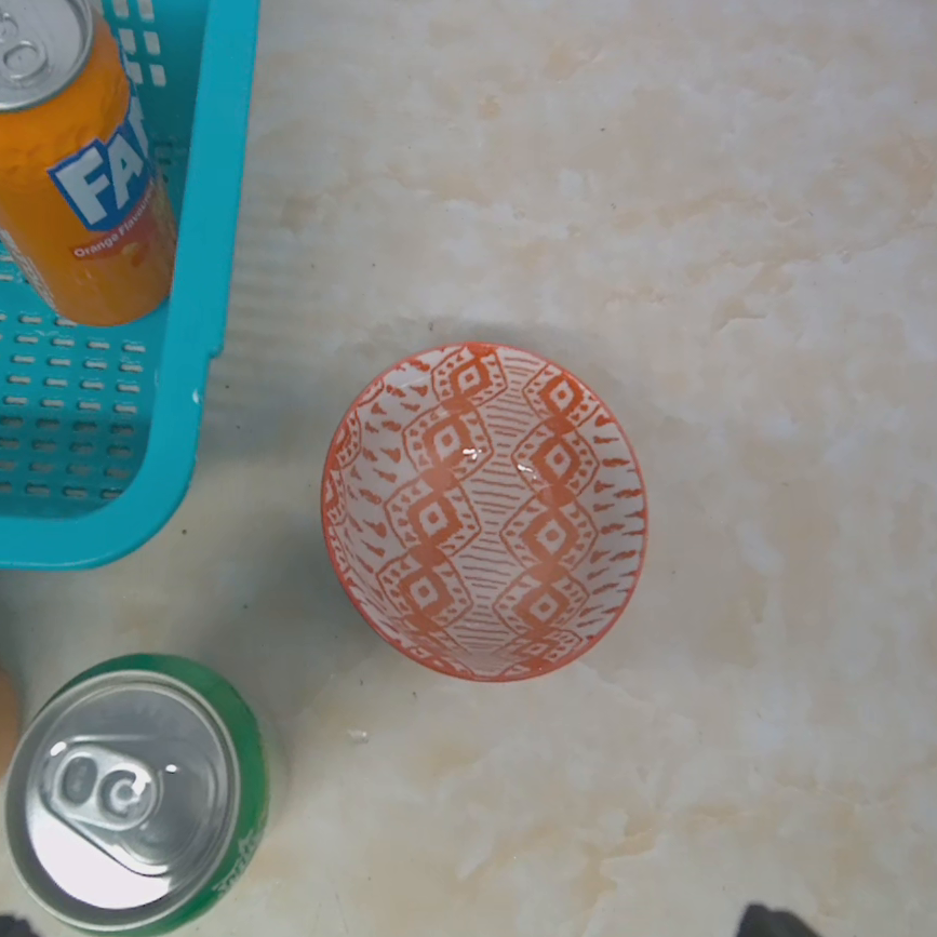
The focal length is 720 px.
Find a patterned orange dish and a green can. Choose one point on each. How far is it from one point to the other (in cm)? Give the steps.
Patterned orange dish: pixel (483, 486), depth: about 30.0 cm
Green can: pixel (137, 788), depth: about 17.2 cm
Offset in the image plane: about 12.0 cm
Depth offset = 30.0 - 17.2 = 12.8 cm
Distance = sqrt(offset in the image plane^2 + depth offset^2) = sqrt(12.0^2 + 12.8^2) = 17.5 cm
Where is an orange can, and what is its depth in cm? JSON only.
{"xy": [22, 90], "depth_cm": 20.8}
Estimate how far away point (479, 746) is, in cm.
28.7
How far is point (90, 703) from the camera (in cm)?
17.5
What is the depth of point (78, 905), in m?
0.167
